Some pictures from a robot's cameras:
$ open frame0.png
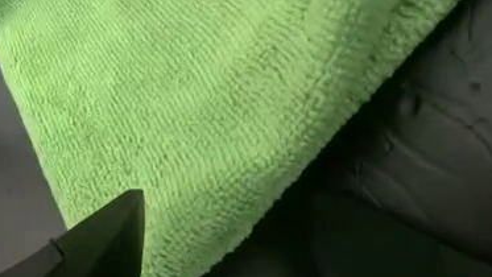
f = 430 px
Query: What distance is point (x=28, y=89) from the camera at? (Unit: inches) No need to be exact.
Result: I'd say 7 in.
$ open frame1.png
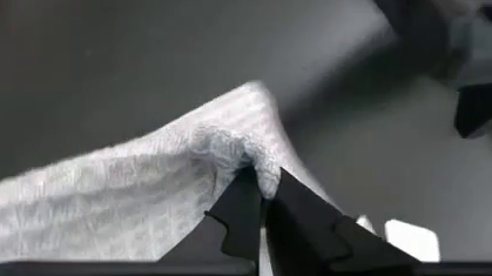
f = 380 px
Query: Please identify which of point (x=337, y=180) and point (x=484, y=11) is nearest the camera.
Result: Point (x=484, y=11) is closer to the camera.
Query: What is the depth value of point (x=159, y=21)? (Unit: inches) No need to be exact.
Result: The camera is 9 in from point (x=159, y=21).
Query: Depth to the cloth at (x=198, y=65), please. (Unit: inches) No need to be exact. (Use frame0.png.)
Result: Somewhere near 5 in.
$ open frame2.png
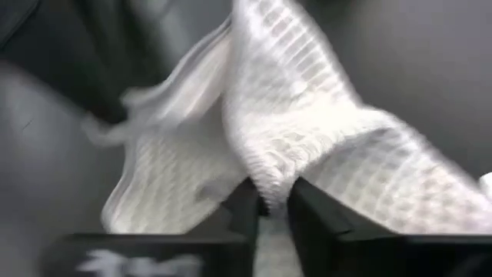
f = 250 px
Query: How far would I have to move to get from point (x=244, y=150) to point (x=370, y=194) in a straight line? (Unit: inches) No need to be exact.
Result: approx 2 in
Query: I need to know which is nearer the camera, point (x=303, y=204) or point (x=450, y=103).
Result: Point (x=303, y=204), I think.
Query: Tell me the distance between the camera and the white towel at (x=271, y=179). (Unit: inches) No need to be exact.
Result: 3 in or so.
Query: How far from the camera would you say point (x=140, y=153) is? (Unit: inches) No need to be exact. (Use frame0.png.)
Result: I'd estimate 5 in.
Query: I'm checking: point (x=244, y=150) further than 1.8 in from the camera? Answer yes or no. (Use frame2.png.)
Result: Yes.
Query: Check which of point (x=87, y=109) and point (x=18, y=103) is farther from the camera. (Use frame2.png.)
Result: Point (x=18, y=103), it's more distant.
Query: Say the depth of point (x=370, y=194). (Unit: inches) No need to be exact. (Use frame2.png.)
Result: The depth is 4 in.
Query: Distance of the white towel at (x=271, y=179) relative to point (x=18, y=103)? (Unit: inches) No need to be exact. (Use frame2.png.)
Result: Around 9 in, point to point.
